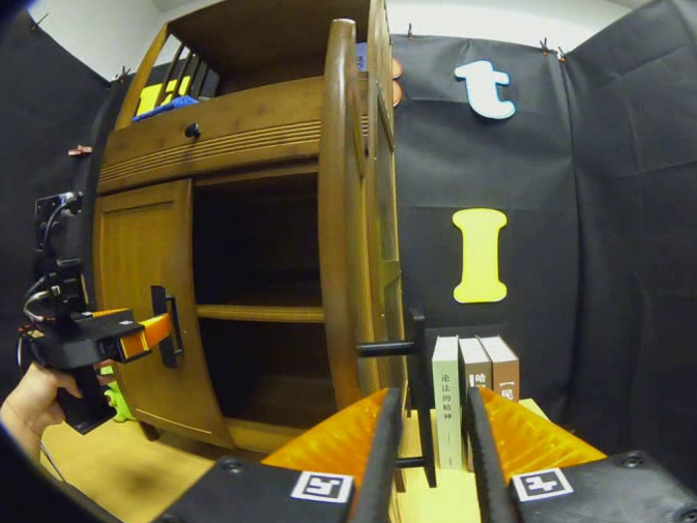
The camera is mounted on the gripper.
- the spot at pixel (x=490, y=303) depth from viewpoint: 0.99 m
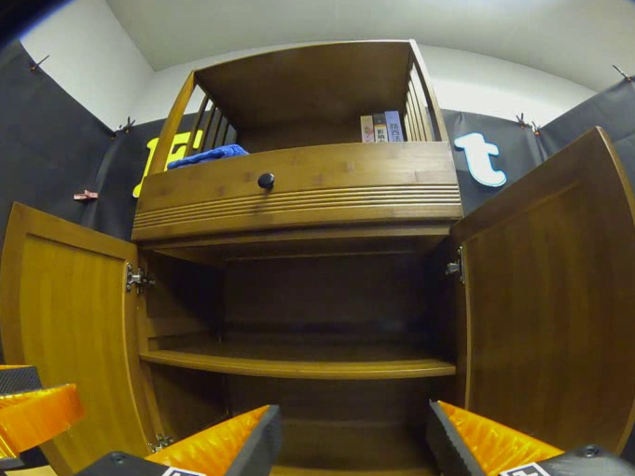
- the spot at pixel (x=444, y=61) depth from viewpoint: 1.35 m
